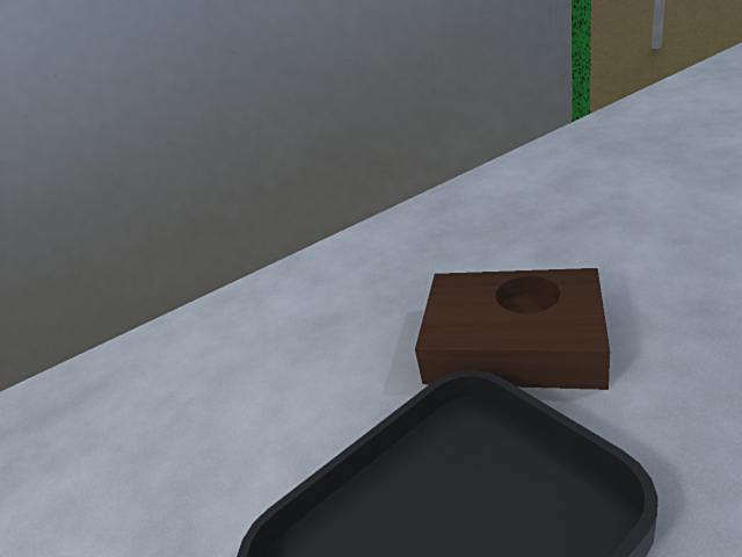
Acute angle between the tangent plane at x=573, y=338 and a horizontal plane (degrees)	0 degrees
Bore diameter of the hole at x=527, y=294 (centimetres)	3.2 centimetres
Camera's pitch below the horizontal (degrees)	33 degrees
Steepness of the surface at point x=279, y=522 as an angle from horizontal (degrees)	90 degrees
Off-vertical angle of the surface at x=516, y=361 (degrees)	0 degrees
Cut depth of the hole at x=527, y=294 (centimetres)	1.2 centimetres
